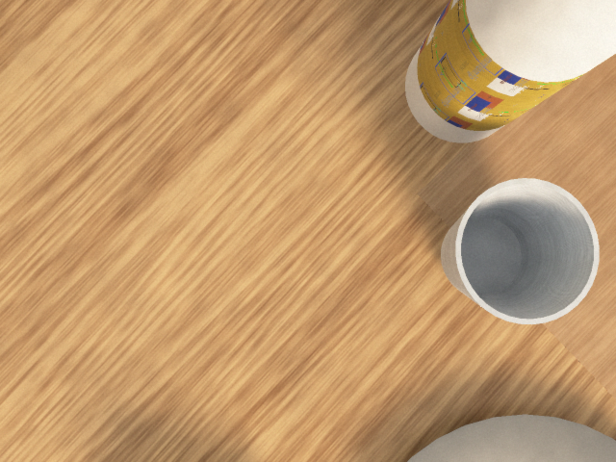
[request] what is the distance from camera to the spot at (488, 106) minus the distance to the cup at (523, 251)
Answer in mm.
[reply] -87
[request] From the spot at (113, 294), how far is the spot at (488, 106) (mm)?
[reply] 260
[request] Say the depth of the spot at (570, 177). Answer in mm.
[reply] 483
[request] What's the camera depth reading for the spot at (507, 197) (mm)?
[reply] 424
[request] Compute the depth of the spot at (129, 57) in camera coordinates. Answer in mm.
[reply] 473
